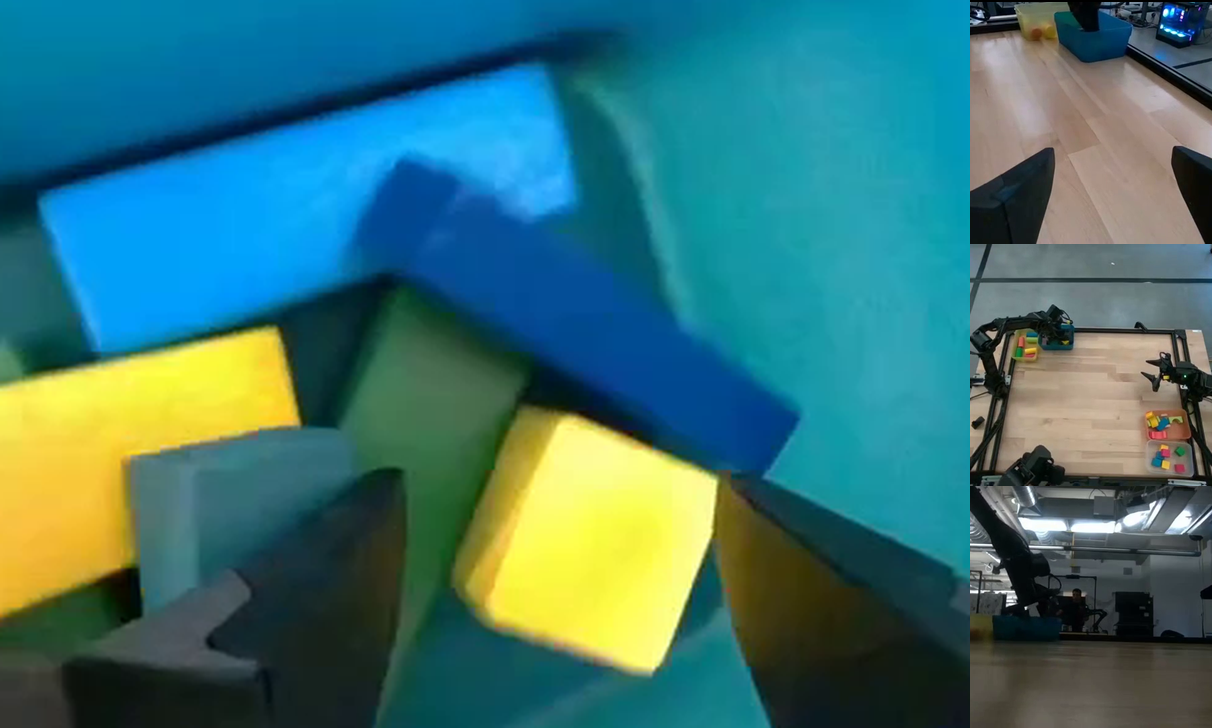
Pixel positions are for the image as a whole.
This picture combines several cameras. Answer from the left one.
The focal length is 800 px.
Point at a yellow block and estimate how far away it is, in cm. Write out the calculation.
Location: (584, 533)
Endpoints: (482, 501), (692, 582)
Span in the image = √((692 - 482)² + (582 - 501)²) = 225 px
Real span ≈ 3.5 cm
Distance = focal length · real span / span in the image = 800 · 3.5 / 225 = 12.4 cm
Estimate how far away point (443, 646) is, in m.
0.140
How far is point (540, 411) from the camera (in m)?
0.121
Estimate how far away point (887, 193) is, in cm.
10.7
